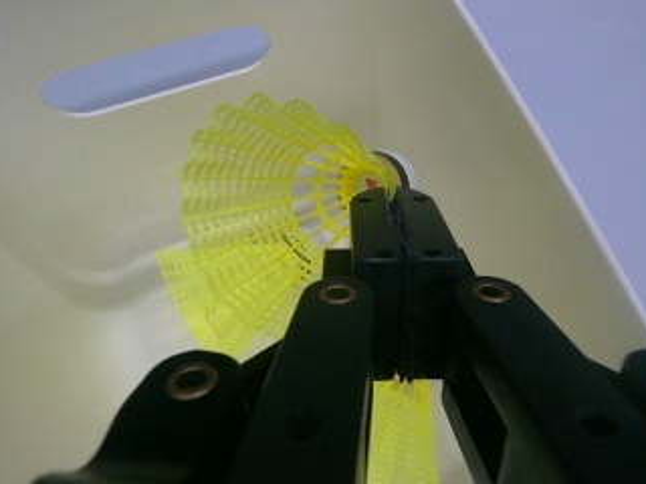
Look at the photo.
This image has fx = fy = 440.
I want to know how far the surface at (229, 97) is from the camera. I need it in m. 0.194 meters
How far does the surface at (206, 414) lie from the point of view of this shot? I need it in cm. 5.8 centimeters
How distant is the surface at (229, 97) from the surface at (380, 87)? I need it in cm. 6.6 centimeters
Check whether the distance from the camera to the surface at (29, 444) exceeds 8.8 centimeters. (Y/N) Y
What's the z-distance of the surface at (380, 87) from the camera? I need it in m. 0.193 meters
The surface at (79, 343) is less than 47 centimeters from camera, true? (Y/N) Y
